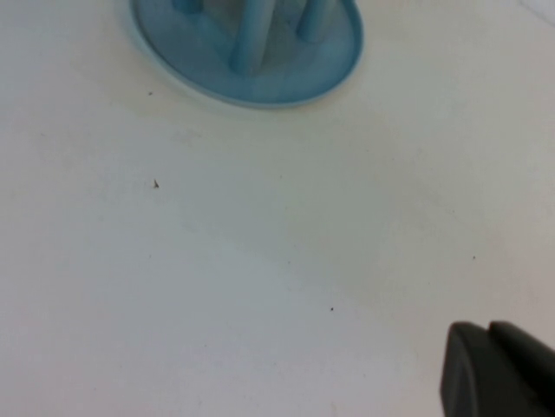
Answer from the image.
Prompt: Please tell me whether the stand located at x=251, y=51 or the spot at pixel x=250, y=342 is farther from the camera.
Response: stand located at x=251, y=51

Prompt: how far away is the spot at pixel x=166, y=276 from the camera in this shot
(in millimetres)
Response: 320

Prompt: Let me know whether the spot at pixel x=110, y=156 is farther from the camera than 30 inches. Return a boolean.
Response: False

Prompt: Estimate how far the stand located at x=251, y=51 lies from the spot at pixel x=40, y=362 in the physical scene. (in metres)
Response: 0.250

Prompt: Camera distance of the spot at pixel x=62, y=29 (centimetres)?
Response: 37.8

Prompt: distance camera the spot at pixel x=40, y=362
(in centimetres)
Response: 28.3

